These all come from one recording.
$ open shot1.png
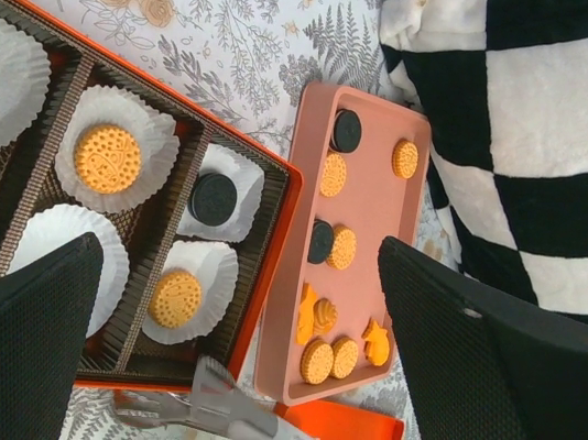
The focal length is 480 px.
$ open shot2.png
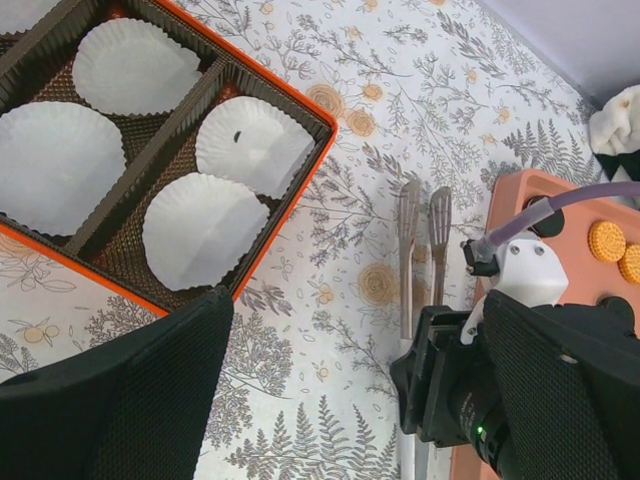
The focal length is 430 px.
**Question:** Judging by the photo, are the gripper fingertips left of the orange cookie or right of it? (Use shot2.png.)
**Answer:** left

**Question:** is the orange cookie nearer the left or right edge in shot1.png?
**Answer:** left

